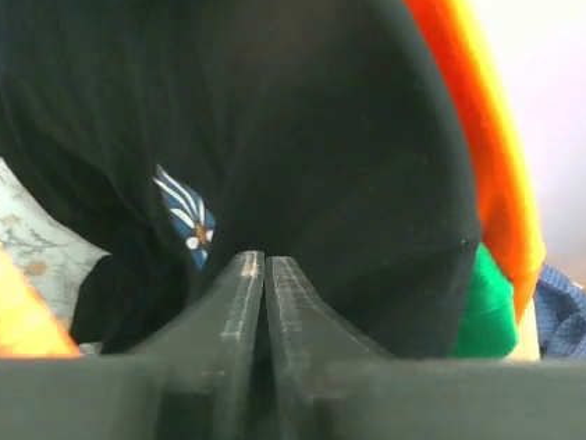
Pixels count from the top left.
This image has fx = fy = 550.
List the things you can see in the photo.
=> I can see a black piece of fabric with a small blue, white and orange emblem, orange, green and dark blue fabrics, and the gripper's jaws.
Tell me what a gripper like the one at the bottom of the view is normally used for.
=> A gripper is normally used for grasping, holding and moving objects.
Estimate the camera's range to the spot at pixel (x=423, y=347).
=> 21.2 cm
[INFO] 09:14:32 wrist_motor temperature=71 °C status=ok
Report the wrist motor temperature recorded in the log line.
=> The wrist motor temperature recorded is 71 °C.
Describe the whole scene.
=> A dark piece of cloth with a small printed or stitched emblem fills most of the view, just beyond the gripper. Bright orange and green material shows along its right side, with some dark blue fabric at the far right edge. A pale surface with a mottled pattern is visible on the left.
